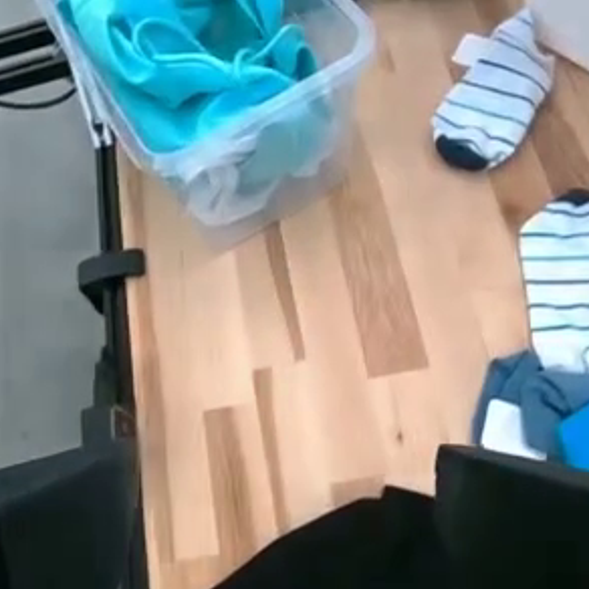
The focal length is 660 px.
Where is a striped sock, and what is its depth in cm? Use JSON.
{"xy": [487, 111], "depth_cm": 55.6}
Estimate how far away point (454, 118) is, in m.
0.564
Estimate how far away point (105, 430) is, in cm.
47.4
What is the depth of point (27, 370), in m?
1.578
